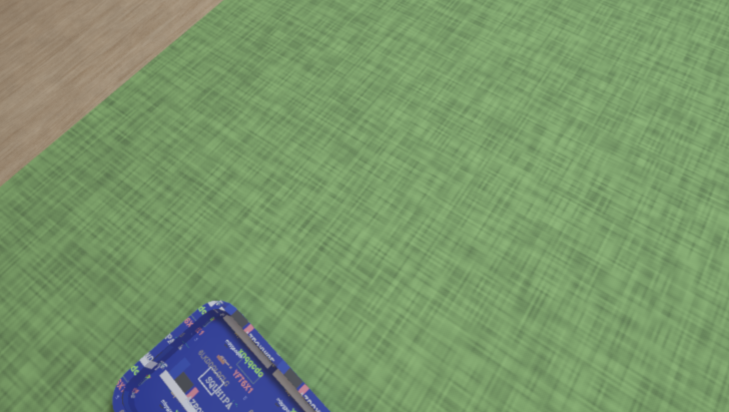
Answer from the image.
[request] Which one is more in the foreground, the point at <136, 6> or the tray at <218, 384>?
A) the point at <136, 6>
B) the tray at <218, 384>
[reply] B)
[request] how far away is the point at <403, 309> from the camera in this shot
A) 42.9 cm
B) 66.5 cm
[reply] A)
[request] With the point at <32, 298> as zero, what's the depth of the point at <564, 145>?
A) 14.7 cm
B) 7.5 cm
[reply] B)
[request] The point at <164, 247>: more than 110 cm from the lens or not?
A) No
B) Yes
[reply] A)
[request] Tell me the distance between the camera and the point at <215, 330>.
A) 64.1 cm
B) 17.8 cm
C) 41.8 cm
D) 27.3 cm
[reply] C)
